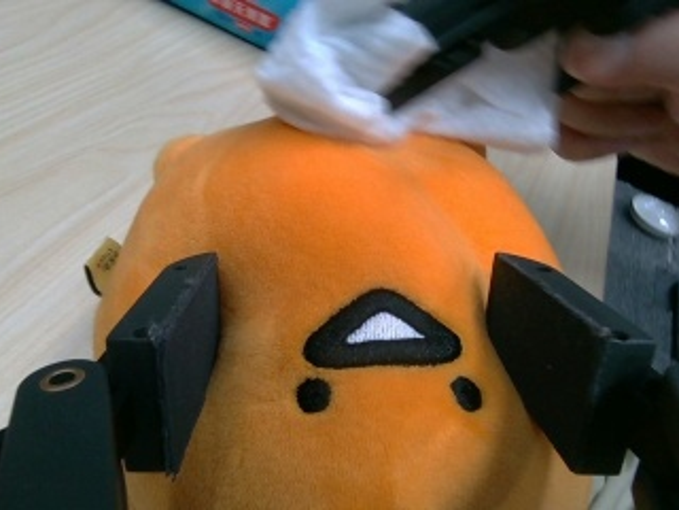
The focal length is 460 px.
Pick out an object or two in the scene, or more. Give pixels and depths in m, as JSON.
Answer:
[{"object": "orange plush toy", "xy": [363, 245], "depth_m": 0.092}]

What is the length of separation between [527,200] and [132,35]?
0.886ft

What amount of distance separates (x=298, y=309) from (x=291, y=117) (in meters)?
0.041

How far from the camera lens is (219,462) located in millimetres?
81

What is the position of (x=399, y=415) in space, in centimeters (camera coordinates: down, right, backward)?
(3.3, 1.2, -9.6)

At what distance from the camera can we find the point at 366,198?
0.311 feet

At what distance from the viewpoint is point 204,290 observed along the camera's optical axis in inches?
3.31

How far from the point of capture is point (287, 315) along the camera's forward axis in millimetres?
89

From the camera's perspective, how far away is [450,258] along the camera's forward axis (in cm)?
9.6

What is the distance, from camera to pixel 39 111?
0.227 metres

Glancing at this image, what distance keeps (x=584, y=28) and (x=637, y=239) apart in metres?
1.497

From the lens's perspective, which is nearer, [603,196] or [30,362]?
[30,362]

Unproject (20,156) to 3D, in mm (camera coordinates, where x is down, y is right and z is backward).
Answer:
(-46, -148, -205)

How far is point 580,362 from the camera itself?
0.073 m

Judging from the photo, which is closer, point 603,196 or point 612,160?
point 603,196

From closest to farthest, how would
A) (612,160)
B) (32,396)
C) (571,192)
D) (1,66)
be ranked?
(32,396), (1,66), (571,192), (612,160)

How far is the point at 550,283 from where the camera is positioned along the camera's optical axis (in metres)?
0.083

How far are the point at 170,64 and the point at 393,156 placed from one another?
0.712 ft
